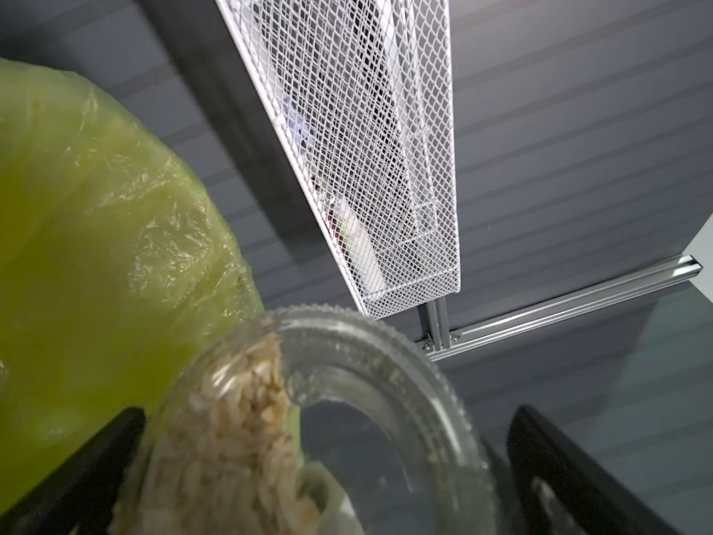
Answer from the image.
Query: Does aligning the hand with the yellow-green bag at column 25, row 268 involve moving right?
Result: no
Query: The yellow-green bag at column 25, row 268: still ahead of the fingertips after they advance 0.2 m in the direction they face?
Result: no
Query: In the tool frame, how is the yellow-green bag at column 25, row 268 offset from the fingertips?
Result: 0.156 m to the left, then 0.021 m down, then 0.097 m forward
